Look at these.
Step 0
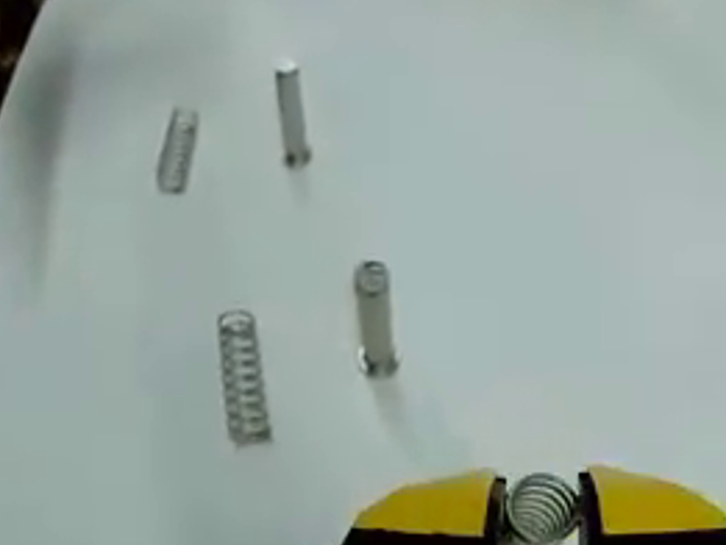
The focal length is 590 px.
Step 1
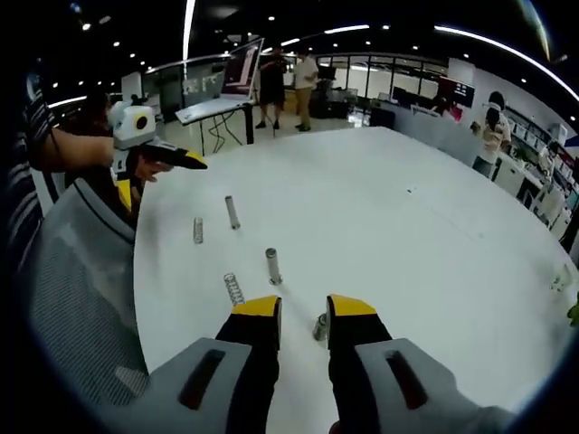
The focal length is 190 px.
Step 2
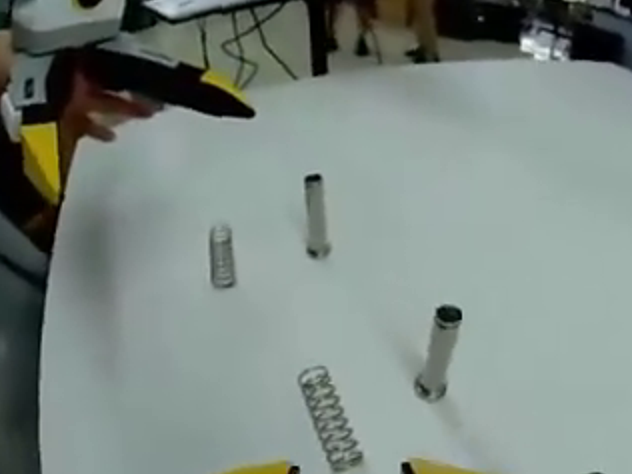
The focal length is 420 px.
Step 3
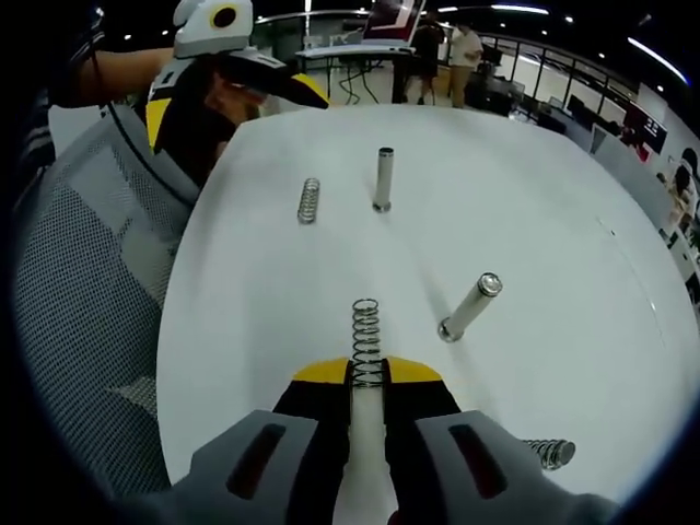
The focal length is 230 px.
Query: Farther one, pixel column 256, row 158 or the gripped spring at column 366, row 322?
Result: I think pixel column 256, row 158.
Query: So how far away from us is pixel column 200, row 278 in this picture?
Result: Somewhere near 6.2 inches.
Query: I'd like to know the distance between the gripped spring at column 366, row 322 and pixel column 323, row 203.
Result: About 4.8 inches apart.
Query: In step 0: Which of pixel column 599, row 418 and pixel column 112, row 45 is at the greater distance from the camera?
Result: My answer is pixel column 112, row 45.
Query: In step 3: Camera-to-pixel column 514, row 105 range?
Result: It's about 116.4 inches away.
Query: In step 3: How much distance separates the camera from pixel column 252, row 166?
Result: 10.6 inches.
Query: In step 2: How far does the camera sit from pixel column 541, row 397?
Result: Maybe 7.3 inches.
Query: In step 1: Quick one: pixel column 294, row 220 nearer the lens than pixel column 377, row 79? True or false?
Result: true
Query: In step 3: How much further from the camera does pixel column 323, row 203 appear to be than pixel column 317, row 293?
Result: 2.4 inches behind.
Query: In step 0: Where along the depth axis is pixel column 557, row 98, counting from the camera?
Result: Roughly 13.1 inches.
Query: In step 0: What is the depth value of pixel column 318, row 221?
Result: About 11.0 inches.
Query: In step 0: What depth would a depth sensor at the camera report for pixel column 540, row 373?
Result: That's 8.8 inches.
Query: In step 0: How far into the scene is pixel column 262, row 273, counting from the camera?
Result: The depth is 10.3 inches.
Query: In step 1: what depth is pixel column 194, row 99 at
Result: Estimated at 153.9 inches.
